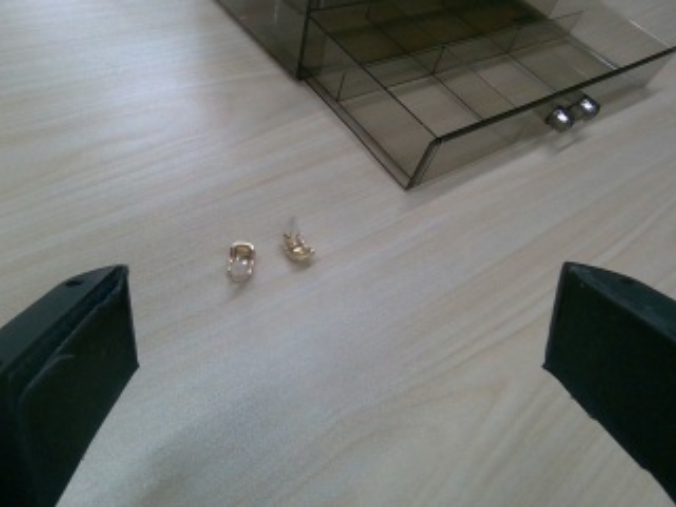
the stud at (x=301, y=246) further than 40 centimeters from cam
No.

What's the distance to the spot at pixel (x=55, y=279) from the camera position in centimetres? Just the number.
15.1

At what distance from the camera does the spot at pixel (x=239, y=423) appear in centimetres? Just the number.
13.7

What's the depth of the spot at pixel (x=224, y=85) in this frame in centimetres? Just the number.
23.5

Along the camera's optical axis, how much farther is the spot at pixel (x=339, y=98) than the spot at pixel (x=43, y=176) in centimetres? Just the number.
6.4

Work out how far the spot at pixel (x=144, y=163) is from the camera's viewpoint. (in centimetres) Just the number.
19.2

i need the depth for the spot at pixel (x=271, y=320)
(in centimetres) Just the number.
16.0

